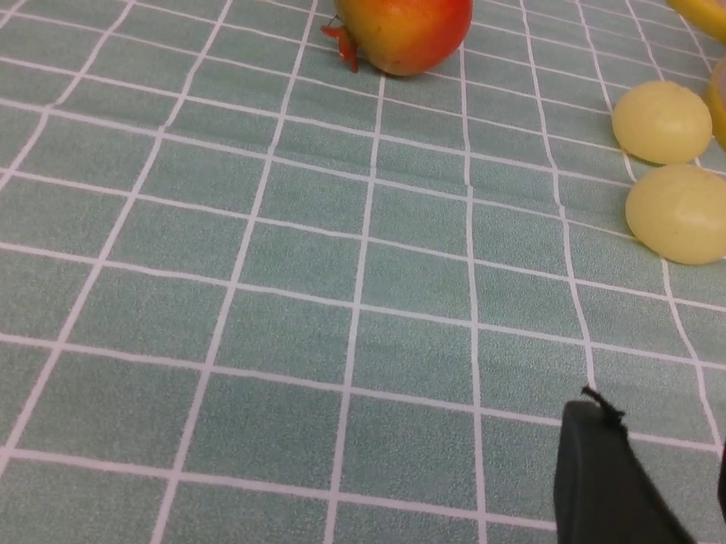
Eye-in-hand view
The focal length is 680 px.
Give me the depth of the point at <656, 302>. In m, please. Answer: Depth: 0.302 m.
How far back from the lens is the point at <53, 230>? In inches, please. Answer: Roughly 10.4 in.
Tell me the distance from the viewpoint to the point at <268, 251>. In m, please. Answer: 0.277 m or so.
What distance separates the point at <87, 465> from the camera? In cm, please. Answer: I'd estimate 20.4 cm.
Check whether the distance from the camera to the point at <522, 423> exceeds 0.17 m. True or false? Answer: true
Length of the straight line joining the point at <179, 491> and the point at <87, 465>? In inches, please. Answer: That's roughly 1.1 in.
